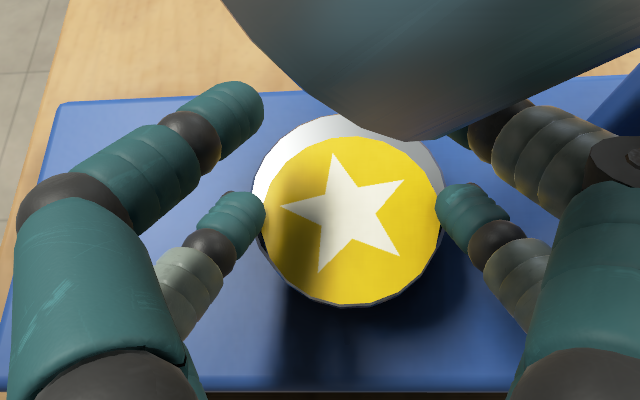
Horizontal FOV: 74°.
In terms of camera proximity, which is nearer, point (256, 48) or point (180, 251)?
point (180, 251)

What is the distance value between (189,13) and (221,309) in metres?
0.180

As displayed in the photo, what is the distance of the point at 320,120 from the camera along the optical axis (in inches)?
6.52

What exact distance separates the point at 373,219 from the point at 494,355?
6.7 cm

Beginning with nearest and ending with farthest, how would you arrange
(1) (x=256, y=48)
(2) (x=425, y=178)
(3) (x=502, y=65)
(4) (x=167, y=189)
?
(3) (x=502, y=65), (4) (x=167, y=189), (2) (x=425, y=178), (1) (x=256, y=48)

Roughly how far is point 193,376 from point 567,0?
9.1 centimetres

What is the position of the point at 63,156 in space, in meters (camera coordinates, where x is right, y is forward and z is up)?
(-0.116, 0.193, 0.020)

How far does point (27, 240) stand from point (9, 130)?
1376 mm

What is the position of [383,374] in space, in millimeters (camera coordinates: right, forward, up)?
(22, 150, -61)

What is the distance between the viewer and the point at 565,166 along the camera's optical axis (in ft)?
0.249

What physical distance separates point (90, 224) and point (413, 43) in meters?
0.055

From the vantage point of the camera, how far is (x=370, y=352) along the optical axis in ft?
0.502

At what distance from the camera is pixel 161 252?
17.3 cm

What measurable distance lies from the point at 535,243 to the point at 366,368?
0.075 meters

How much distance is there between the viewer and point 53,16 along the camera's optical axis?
51.65 inches

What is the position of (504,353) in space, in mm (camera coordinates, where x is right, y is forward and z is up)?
(64, 150, -54)

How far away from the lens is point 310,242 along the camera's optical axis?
0.134 metres

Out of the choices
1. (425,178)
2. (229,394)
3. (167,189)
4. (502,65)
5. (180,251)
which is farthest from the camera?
(229,394)

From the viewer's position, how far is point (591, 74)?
0.216 m

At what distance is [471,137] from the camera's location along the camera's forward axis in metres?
0.096

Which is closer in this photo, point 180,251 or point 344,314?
point 180,251

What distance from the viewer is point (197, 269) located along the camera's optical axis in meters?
0.111

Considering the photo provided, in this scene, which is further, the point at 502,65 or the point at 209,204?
the point at 209,204
